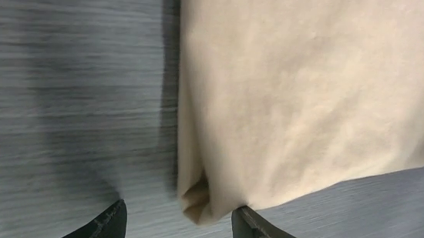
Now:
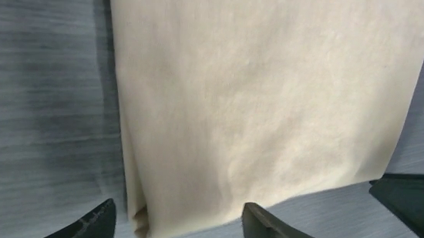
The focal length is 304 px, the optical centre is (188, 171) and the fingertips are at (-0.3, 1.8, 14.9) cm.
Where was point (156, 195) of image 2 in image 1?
[216, 173]
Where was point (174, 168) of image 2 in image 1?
[234, 146]
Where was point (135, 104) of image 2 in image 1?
[202, 75]
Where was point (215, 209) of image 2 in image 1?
[270, 192]
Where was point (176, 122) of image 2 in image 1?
[239, 96]
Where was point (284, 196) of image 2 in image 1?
[334, 180]
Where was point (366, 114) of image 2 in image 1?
[421, 98]
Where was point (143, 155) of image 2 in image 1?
[206, 130]
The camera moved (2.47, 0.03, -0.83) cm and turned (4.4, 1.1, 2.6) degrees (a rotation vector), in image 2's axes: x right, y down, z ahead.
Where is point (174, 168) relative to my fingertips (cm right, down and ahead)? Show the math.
In image 1: (234, 146)
Lens distortion: small
Without the rotation = (234, 146) rotated by (-4.4, -1.1, -2.6) degrees = (227, 168)
Disparity in x = 227 - 174 = 53 px
Pixels from centre = 227 - 188 = 39 px
Depth = (focal length * move right - pixels from centre * move ahead) / disparity = (304 * 2.47 - 39 * (-0.83)) / 53 = (750.88 - (-32.37)) / 53 = 783.25 / 53 = 14.8 cm
Right of the camera = (x - centre x) * depth / focal length = (174 - 188) * 14.8 / 304 = -0.7 cm
Down from the camera = (y - centre y) * depth / focal length = (168 - 171) * 14.8 / 304 = -0.1 cm
From the fingertips = (right, down, depth) - fingertips = (-0.7, -0.1, 14.8) - (-0.3, 1.8, 14.9) = (-0.4, -1.9, -0.1) cm
If I closed now, would that point be between the fingertips? maybe
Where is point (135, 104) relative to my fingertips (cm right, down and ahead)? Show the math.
In image 1: (202, 75)
Lens distortion: small
Without the rotation = (202, 75) rotated by (-4.4, -1.1, -2.6) degrees = (192, 100)
Disparity in x = 192 - 135 = 57 px
Pixels from centre = 192 - 188 = 4 px
Depth = (focal length * move right - pixels from centre * move ahead) / disparity = (304 * 2.47 - 4 * (-0.83)) / 57 = (750.88 - (-3.32)) / 57 = 754.2 / 57 = 13.2 cm
Right of the camera = (x - centre x) * depth / focal length = (135 - 188) * 13.2 / 304 = -2.3 cm
Down from the camera = (y - centre y) * depth / focal length = (104 - 171) * 13.2 / 304 = -2.9 cm
From the fingertips = (right, down, depth) - fingertips = (-2.3, -2.9, 13.2) - (-0.3, 1.8, 14.9) = (-2.0, -4.7, -1.7) cm
If I closed now, would that point be between the fingertips? no
